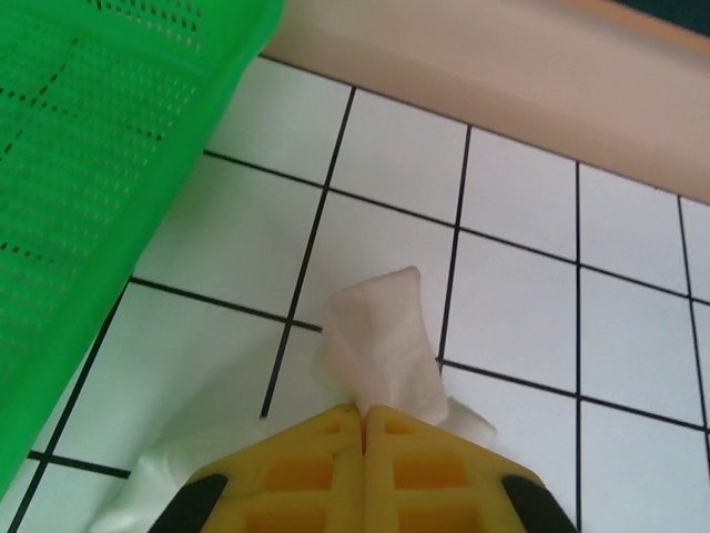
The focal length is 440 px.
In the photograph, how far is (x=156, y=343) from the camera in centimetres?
25.0

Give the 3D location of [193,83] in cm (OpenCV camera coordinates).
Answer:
(-11.4, -13.2, 31.2)

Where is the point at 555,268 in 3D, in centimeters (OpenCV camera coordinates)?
(15.1, -0.1, 32.7)

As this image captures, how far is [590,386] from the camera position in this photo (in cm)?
29.7

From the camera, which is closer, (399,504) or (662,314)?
(399,504)

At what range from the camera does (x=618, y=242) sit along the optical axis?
1.144ft

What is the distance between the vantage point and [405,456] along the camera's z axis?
0.071 m

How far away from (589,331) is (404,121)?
0.209m

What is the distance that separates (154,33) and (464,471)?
1.138ft

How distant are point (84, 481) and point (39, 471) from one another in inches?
0.87

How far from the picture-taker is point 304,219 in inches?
11.74

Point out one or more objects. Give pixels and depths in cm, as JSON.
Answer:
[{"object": "cloth", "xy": [377, 333], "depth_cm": 11.4}, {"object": "wooden ledge", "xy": [499, 67], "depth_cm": 32.2}]

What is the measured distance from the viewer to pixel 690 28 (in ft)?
0.904

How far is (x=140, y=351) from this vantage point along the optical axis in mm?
246

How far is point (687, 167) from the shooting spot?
1.198 feet

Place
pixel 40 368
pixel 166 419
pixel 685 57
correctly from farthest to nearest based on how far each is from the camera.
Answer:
pixel 685 57 → pixel 166 419 → pixel 40 368

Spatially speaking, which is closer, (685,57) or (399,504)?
(399,504)

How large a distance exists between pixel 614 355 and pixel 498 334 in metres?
0.090
